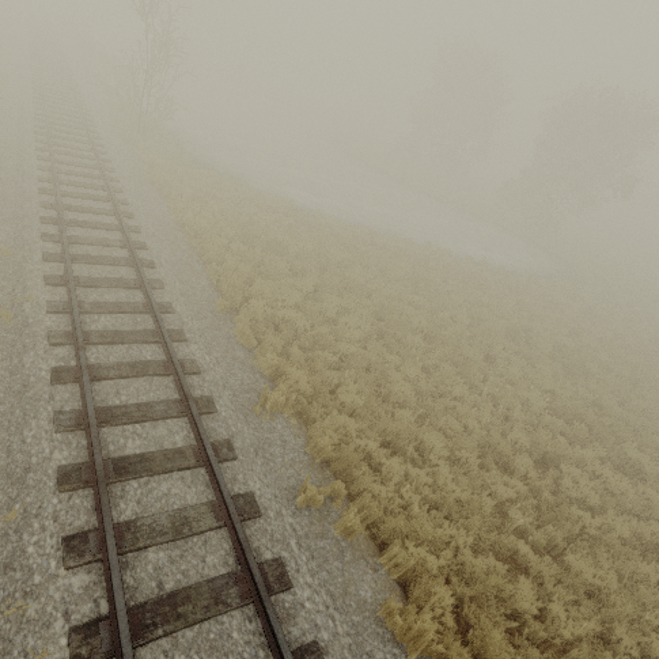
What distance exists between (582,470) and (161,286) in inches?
428

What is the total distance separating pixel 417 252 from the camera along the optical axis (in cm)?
2098

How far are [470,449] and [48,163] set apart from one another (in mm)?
15334

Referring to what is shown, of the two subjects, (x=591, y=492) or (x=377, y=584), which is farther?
(x=591, y=492)

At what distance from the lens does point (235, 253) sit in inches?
554

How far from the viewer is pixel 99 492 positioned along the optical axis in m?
5.34

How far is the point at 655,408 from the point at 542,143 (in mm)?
25291

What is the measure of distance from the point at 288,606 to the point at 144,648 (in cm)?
168

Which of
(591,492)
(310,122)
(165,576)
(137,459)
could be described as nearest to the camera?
(165,576)

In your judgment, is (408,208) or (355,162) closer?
(408,208)

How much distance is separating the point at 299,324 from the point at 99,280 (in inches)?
191

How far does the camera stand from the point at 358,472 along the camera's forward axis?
26.8 ft

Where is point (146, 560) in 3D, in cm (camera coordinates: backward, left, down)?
(-518, 222, 275)

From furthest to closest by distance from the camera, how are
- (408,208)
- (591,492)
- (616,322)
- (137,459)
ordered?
(408,208), (616,322), (591,492), (137,459)

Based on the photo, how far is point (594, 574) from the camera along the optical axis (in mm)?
8473

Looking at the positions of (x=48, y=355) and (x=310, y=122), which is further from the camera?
(x=310, y=122)

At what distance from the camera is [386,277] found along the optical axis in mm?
16496

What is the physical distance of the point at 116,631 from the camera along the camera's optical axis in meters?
4.46

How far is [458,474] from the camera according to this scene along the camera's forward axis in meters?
9.07

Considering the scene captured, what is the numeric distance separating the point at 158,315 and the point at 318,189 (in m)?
20.2

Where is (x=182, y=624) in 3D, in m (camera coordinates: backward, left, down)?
(-4.78, 1.62, 3.19)
